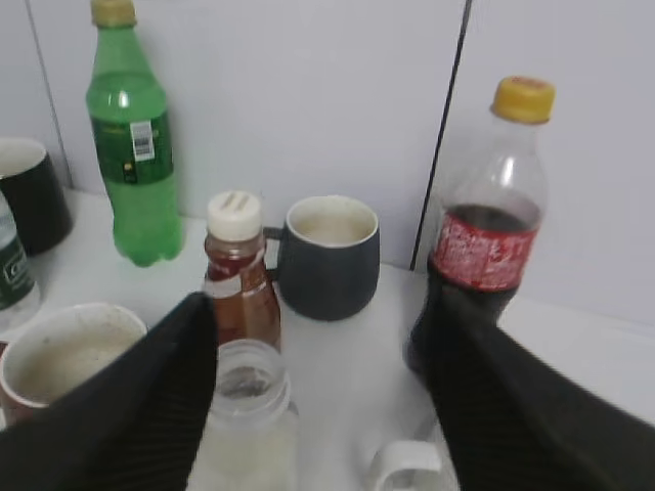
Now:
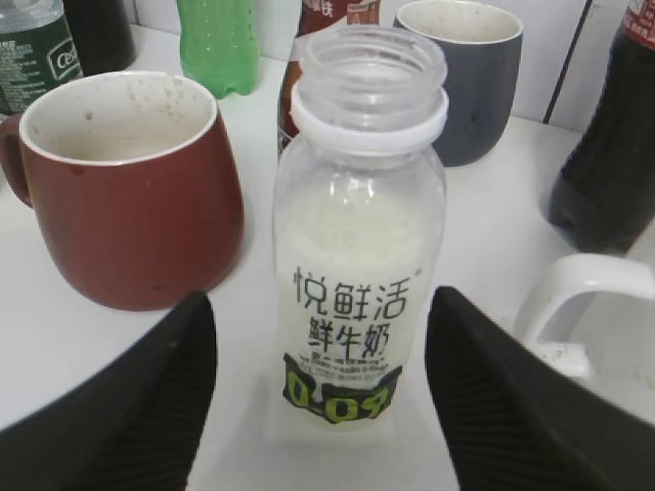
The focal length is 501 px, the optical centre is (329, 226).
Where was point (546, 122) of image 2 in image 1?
[412, 268]
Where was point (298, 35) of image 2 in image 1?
[207, 277]
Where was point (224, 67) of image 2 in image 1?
[152, 243]
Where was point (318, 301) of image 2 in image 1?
out of view
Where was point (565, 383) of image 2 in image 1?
on the gripper
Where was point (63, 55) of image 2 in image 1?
[16, 265]
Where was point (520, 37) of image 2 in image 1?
[377, 231]
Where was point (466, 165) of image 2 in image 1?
[345, 318]
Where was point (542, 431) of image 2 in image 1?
on the gripper
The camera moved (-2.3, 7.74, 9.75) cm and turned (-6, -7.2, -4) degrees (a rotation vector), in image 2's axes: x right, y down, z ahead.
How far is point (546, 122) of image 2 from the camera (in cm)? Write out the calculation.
Same point in image 1: (412, 268)
Lens distortion: small
Corrected for the turn = (412, 268) rotated by (6, 7.2, 4) degrees = (477, 224)
Shift in y = 224 − 122 = 102 px
Pixels from centre = 224 − 226 = -2 px
Depth = (focal length × move down − pixels from centre × move ahead) ÷ shift = (501 × 7.74 − (-2) × 9.75) ÷ 102 = (3877.74 − (-19.5)) ÷ 102 = 3897.24 ÷ 102 = 38.2 cm
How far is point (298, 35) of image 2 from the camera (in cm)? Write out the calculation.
Same point in image 1: (207, 277)
Lens distortion: small
Corrected for the turn = (207, 277) rotated by (6, 7.2, 4) degrees = (271, 218)
Shift in y = 218 − 35 = 183 px
Pixels from centre = 218 − 226 = -8 px
Depth = (focal length × move down − pixels from centre × move ahead) ÷ shift = (501 × 7.74 − (-8) × 9.75) ÷ 183 = (3877.74 − (-78)) ÷ 183 = 3955.74 ÷ 183 = 21.6 cm
